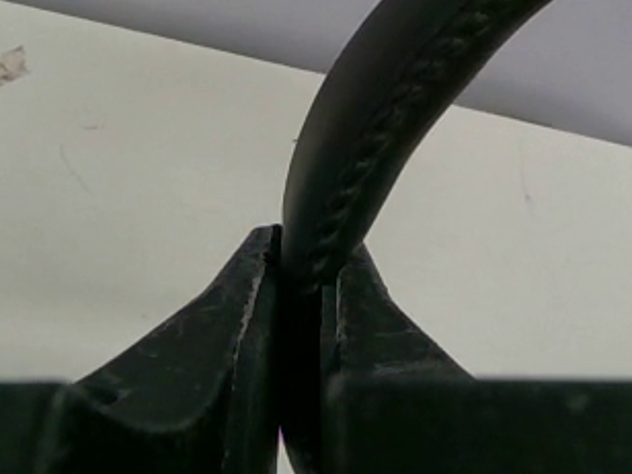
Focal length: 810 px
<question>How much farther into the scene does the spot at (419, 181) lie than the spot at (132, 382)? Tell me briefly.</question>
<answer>Close to 50.0 cm.</answer>
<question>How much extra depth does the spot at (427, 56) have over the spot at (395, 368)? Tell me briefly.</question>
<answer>2.2 cm farther.</answer>
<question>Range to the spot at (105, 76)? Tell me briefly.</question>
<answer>Estimated at 54.1 cm.</answer>
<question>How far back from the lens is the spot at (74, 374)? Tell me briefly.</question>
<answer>Roughly 47.2 cm.</answer>
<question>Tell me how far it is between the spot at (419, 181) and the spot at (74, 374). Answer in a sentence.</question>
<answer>I'd say 26.6 cm.</answer>
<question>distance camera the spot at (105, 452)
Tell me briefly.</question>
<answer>4.4 cm, roughly.</answer>
